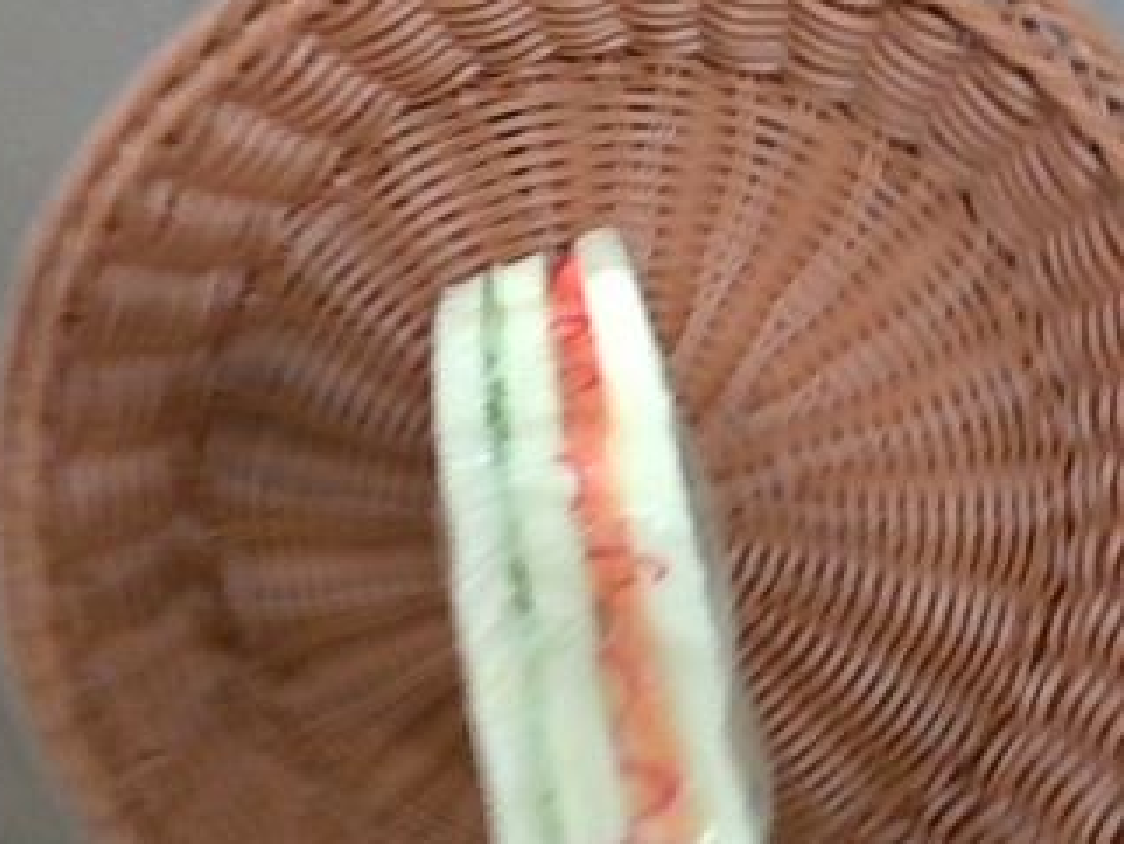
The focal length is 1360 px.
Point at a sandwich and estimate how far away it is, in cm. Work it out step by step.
Position in the image: (586, 597)
Opposite edges: (456, 640), (725, 593)
Span in pixels = sqrt((725 - 456)^2 + (640 - 593)^2) = 273 px
Physical span: about 5.3 cm
Distance from the camera = focal length * physical span / span in pixels = 1360 * 5.3 / 273 = 26.4 cm
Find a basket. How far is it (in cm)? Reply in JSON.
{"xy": [1020, 288], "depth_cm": 32.5}
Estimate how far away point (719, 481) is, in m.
0.336
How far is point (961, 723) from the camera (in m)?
0.344
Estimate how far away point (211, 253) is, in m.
0.324
